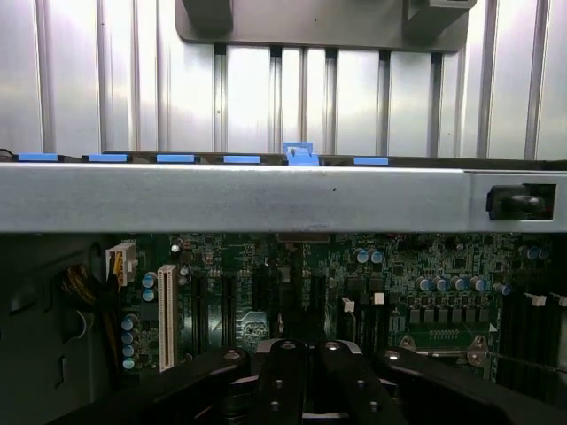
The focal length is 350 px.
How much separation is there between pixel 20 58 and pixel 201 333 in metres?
0.23

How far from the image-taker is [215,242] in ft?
0.78

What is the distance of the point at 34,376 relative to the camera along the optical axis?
15.9 cm

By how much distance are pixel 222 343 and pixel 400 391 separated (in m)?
0.17

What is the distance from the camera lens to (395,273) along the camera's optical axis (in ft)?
0.81

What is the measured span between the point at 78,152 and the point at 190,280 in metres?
0.12

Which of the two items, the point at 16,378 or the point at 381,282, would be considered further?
the point at 381,282

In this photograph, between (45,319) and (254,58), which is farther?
(254,58)

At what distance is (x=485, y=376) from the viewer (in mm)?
259

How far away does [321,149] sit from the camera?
256mm

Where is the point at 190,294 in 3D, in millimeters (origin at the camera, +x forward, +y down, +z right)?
(240, 53, -63)

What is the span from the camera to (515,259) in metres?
0.25

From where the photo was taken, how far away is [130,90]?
245 millimetres

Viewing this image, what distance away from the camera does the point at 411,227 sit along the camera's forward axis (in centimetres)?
9.1

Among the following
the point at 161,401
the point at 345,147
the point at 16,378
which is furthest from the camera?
the point at 345,147

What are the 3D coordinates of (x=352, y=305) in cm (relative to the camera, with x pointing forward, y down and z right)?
(22.8, 5.8, 4.5)

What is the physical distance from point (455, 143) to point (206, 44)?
0.20m

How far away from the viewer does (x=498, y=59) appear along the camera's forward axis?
260mm

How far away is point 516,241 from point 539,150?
0.249 ft

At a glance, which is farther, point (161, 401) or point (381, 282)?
point (381, 282)

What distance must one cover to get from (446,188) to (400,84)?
7.66 inches

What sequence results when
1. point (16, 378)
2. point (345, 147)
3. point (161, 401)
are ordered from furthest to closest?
point (345, 147), point (16, 378), point (161, 401)

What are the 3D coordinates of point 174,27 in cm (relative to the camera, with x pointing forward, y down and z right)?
(24.1, -13.2, -7.5)
